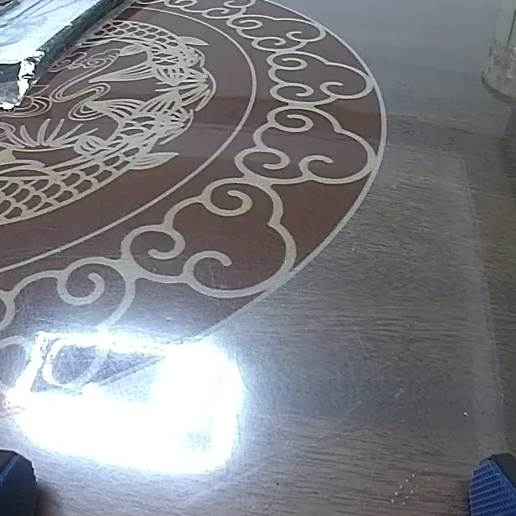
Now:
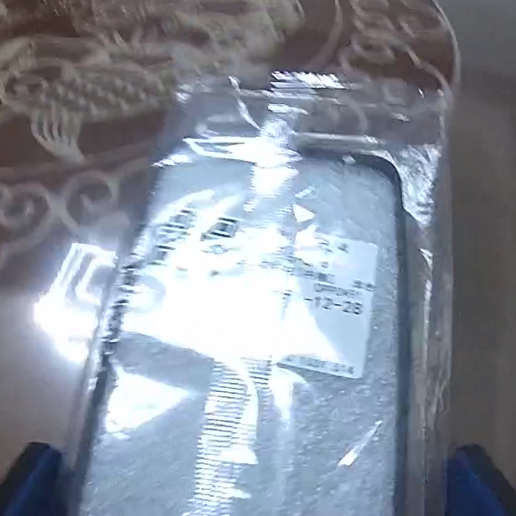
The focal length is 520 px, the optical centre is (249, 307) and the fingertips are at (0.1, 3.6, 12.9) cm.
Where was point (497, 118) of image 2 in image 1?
[448, 166]
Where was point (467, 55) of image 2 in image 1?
[401, 112]
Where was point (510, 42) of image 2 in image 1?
[446, 94]
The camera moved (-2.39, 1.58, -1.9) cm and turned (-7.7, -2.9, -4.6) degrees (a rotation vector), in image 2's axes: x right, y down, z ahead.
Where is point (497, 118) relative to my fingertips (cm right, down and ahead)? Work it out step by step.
Match in image 1: (448, 166)
Lens distortion: too large to triangulate
Estimated depth ≈ 20.6 cm
Right of the camera ≈ 11.3 cm
Down from the camera ≈ -8.6 cm
From the fingertips = (right, down, depth) − fingertips = (11.3, -8.6, 20.6) − (0.1, 3.6, 12.9) = (11.2, -12.2, 7.7) cm
Would the fingertips close on that exact spot? no
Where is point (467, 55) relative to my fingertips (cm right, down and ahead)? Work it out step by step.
Match in image 1: (401, 112)
Lens distortion: too large to triangulate
Estimated depth ≈ 23.1 cm
Right of the camera ≈ 11.4 cm
Down from the camera ≈ -13.2 cm
From the fingertips = (right, down, depth) − fingertips = (11.4, -13.2, 23.1) − (0.1, 3.6, 12.9) = (11.3, -16.8, 10.2) cm
Would the fingertips close on that exact spot? no
